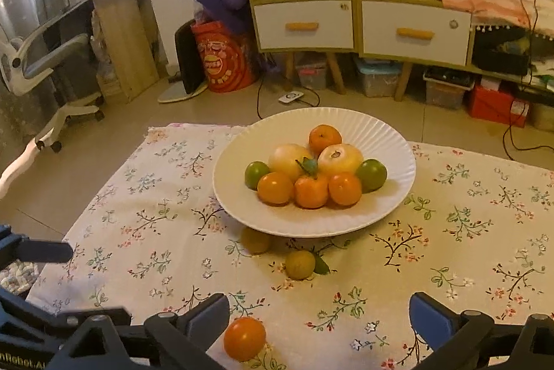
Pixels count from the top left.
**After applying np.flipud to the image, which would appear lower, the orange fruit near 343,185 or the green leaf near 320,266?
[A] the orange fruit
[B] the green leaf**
A

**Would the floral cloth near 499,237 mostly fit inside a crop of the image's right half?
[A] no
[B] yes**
B

